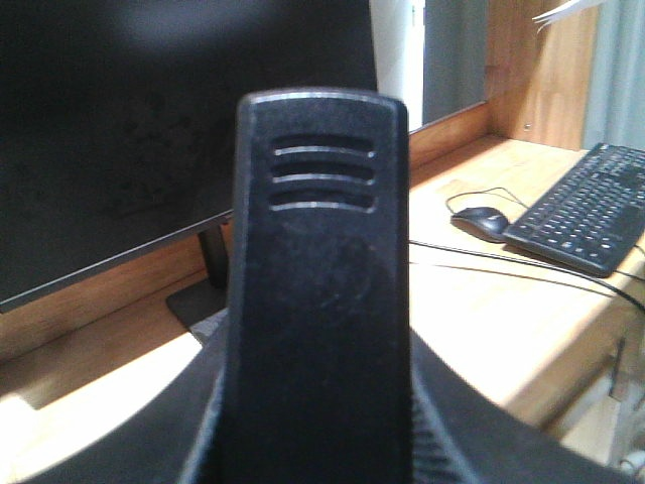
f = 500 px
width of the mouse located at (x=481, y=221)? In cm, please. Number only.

5.2

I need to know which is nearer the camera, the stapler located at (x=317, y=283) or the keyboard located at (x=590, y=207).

stapler

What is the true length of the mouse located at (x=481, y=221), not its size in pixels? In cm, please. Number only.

8.4

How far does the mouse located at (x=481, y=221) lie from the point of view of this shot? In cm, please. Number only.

79.9

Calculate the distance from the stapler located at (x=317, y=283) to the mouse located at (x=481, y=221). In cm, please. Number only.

77.0

